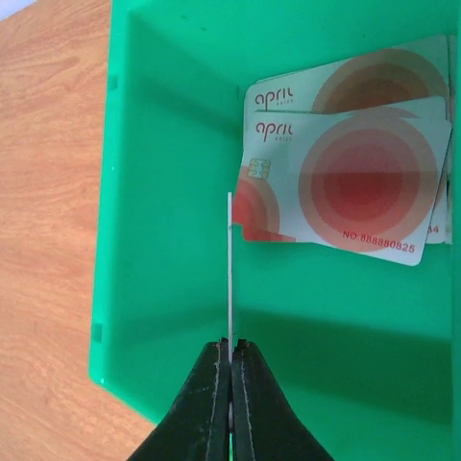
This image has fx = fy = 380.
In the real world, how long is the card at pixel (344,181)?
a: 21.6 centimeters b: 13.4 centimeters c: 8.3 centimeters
c
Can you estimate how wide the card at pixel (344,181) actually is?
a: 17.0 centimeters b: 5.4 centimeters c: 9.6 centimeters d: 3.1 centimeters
b
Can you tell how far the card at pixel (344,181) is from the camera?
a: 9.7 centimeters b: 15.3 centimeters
b
